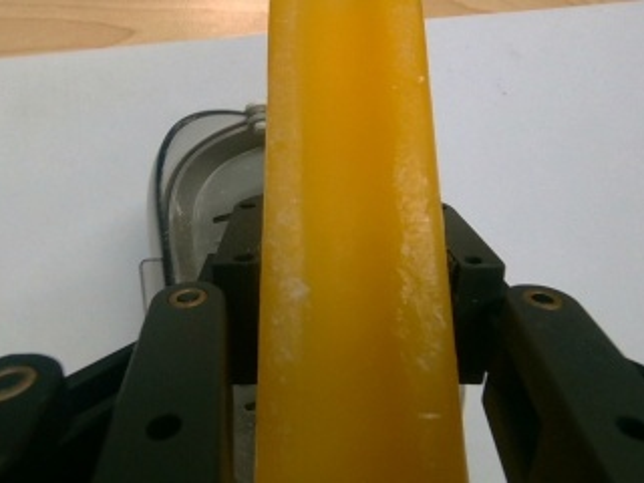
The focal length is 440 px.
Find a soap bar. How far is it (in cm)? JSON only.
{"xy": [357, 407], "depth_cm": 6.9}
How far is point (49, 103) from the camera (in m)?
0.183
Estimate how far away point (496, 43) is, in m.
0.244
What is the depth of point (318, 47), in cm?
8.6
